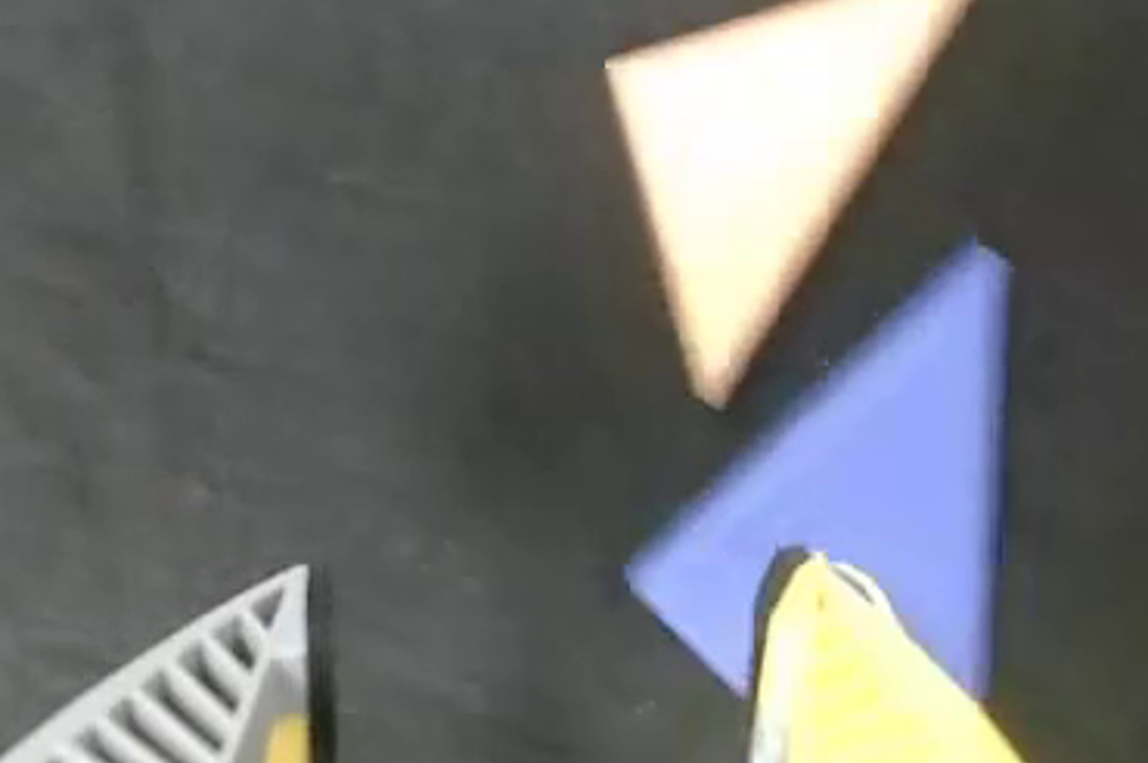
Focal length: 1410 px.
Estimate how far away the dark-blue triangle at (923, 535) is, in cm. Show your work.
True span ≈ 2.8 cm
Endpoints: (799, 405), (992, 606)
Apparent span = √((992 - 799)² + (606 - 405)²) = 279 px
Distance = focal length × true span / apparent span = 1410 × 2.8 / 279 = 14.2 cm
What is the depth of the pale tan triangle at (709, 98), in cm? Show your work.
True span ≈ 2.5 cm
Endpoints: (632, 51), (854, 187)
Apparent span = √((854 - 632)² + (187 - 51)²) = 260 px
Distance = focal length × true span / apparent span = 1410 × 2.5 / 260 = 13.6 cm
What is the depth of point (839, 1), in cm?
13.5
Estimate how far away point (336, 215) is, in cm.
14.3
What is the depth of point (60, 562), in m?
0.152
